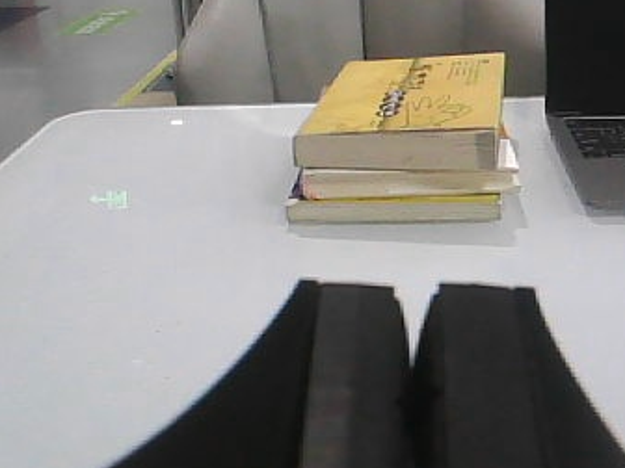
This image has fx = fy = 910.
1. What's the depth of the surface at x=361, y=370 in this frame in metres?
0.099 metres.
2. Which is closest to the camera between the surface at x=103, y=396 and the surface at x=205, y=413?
The surface at x=205, y=413.
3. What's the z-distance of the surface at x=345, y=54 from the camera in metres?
1.191 metres.
